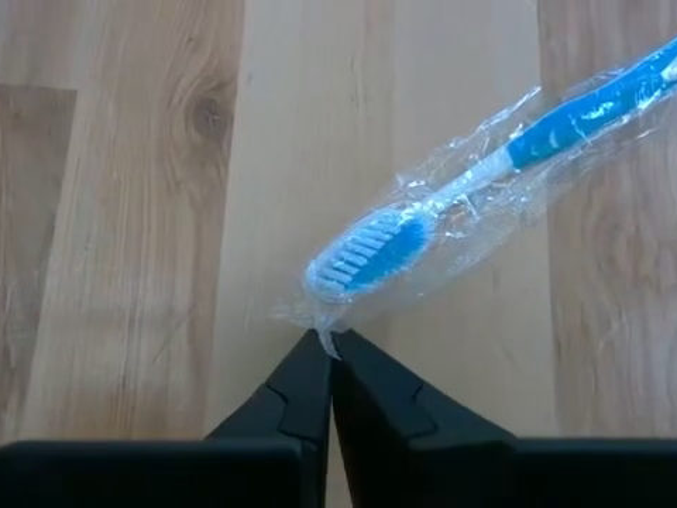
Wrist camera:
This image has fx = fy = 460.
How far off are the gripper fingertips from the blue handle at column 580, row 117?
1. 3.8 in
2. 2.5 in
1
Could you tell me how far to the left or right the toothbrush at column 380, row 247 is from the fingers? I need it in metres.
right by 0.013 m
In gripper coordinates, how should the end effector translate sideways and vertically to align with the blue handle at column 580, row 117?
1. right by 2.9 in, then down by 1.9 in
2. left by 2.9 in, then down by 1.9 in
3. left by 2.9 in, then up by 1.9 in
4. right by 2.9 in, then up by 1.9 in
4
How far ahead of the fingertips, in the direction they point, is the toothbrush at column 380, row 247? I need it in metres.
0.013 m
